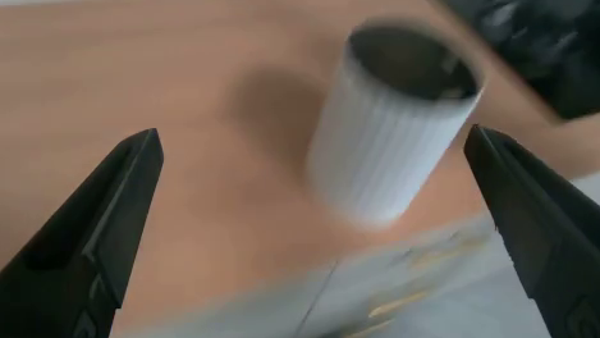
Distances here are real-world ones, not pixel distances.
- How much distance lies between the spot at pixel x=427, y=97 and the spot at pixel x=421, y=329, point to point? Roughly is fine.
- ~1081 millimeters.
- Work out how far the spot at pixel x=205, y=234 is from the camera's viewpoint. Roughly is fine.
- ~484 millimeters.
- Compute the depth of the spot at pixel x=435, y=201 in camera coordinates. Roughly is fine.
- ~585 millimeters.
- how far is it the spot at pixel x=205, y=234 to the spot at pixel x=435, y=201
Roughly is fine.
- ~316 millimeters.
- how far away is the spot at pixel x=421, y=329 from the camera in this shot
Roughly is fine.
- ~1288 millimeters.
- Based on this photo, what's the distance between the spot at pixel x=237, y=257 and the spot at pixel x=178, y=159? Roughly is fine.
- ~160 millimeters.
